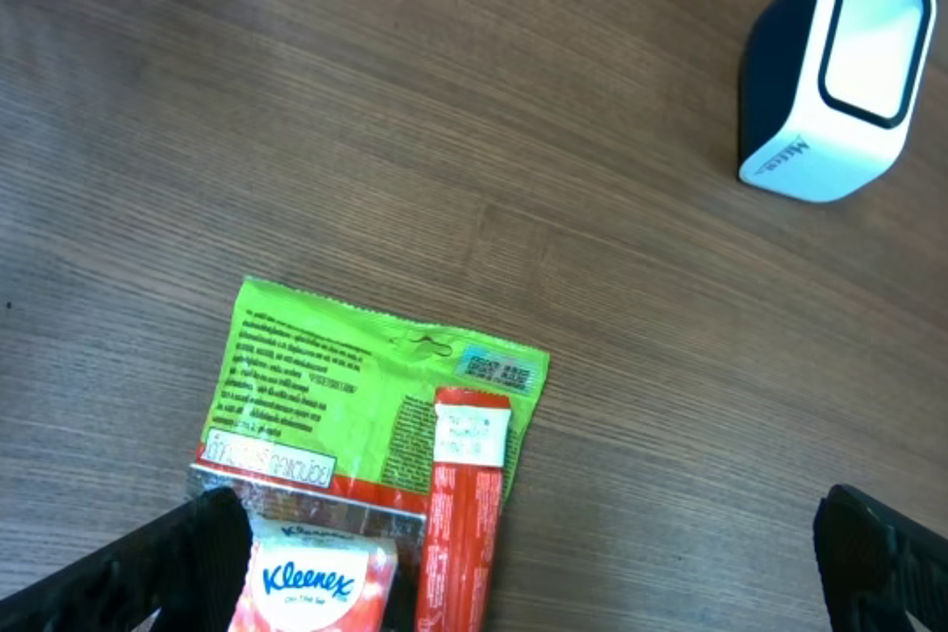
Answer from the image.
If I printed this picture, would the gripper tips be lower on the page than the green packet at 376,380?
Yes.
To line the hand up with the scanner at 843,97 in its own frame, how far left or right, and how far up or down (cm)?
It's 17.6cm to the right and 4.3cm up in the gripper's frame.
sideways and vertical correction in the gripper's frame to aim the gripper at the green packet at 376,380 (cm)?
Go 6.7cm to the left and 5.9cm down.
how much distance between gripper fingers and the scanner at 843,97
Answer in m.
0.328m from the fingertips.
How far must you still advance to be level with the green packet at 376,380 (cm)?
Roughly 13.5cm ahead of the tips.
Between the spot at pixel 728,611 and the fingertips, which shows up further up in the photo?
The fingertips are further up in the photo.
